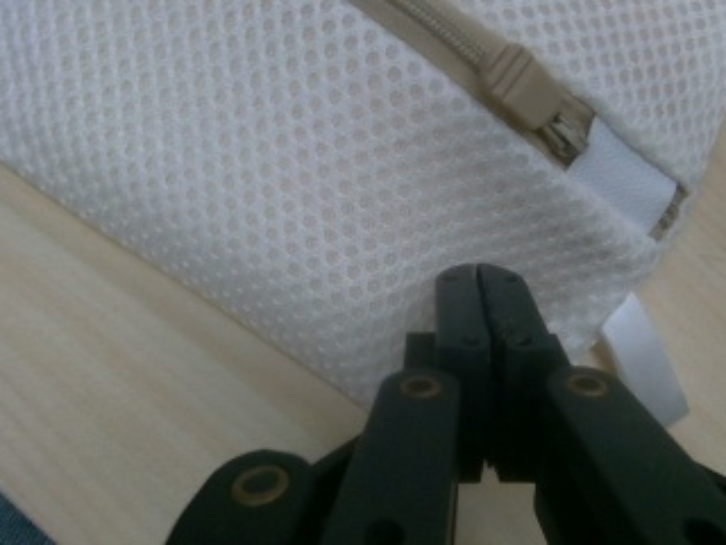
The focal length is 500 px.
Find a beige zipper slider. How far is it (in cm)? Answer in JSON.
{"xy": [520, 85], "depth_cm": 11.9}
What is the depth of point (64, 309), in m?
0.119
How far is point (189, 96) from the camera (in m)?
0.120
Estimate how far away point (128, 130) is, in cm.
11.8
